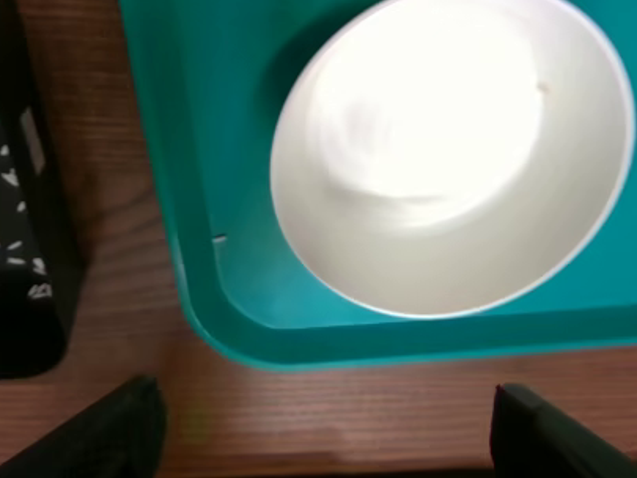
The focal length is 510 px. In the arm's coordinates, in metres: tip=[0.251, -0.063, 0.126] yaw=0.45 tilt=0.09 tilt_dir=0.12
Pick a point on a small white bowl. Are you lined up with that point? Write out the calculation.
Small white bowl: at (456, 126)
Where the gripper would land: (305, 187)
Gap right in the picture ≈ 0.062 m
Gap up in the picture ≈ 0.012 m
Picture right, in the arm's axes = (cos(yaw), sin(yaw)) = (cos(0.45), sin(0.45)) = (0.900, 0.435)
Picture up, in the arm's axes = (-sin(yaw), cos(yaw)) = (-0.435, 0.900)
Move = gap right · picture right + gap up · picture up = 0.062 · (0.900, 0.435) + 0.012 · (-0.435, 0.900) = (0.051, 0.038) m
Goal = tip + move = (0.251, -0.063) + (0.051, 0.038) = (0.302, -0.025) m
Distance to move = √(0.051² + 0.038²) = 0.064 m
Lined up (within 0.02 m)? 0.064 ≥ 0.02, so no
